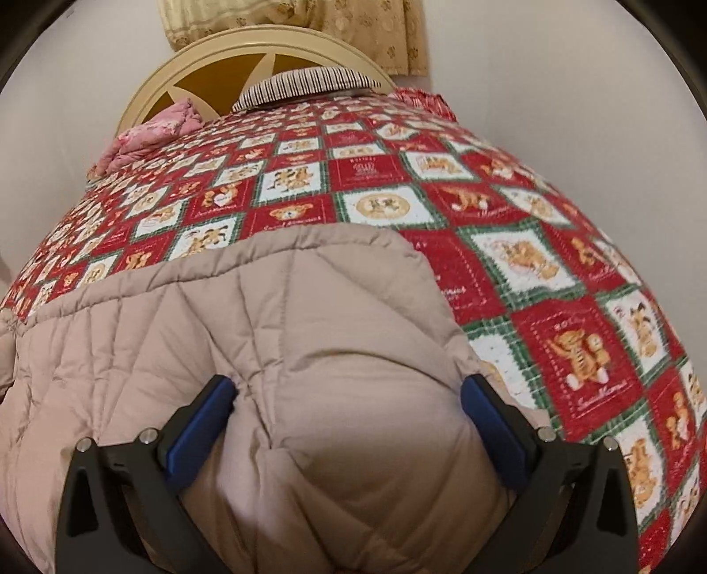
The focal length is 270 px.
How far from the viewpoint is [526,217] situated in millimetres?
207

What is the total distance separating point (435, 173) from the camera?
0.287 meters

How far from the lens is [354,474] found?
0.244 ft

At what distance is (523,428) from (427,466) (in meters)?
0.033

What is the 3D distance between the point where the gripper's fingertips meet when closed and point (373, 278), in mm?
49

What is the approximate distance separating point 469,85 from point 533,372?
1.655 metres

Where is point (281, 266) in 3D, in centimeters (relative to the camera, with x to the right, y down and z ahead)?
(-3.3, -1.8, 13.7)

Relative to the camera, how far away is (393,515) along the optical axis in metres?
0.067

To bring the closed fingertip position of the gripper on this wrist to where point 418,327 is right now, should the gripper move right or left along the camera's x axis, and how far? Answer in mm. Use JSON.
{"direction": "right", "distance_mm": 30}

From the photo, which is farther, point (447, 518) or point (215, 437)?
point (215, 437)

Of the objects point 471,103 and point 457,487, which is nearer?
point 457,487

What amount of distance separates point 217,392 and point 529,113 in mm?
1467

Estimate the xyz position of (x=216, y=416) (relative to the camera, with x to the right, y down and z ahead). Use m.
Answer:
(-0.048, 0.043, 0.087)

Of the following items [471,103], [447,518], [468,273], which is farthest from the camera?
[471,103]

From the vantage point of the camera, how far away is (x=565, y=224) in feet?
0.722

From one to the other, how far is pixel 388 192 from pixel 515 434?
0.248 metres

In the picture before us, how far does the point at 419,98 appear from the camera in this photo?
1.030m

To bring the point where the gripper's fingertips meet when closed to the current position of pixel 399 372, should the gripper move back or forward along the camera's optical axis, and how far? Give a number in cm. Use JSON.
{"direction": "back", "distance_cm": 3.3}

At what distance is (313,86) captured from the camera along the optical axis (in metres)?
0.855

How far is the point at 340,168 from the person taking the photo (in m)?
0.314

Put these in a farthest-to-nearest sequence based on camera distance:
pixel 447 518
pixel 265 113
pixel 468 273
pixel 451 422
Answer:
pixel 265 113, pixel 468 273, pixel 451 422, pixel 447 518

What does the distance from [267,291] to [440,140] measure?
16.09 inches

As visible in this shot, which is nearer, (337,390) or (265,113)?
(337,390)

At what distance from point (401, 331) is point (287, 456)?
6.4 cm

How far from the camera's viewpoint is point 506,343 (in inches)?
5.26

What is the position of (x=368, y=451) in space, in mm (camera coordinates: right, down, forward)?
(7, 48, 78)

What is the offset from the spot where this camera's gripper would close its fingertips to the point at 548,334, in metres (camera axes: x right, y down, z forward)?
(0.122, -0.016, 0.003)
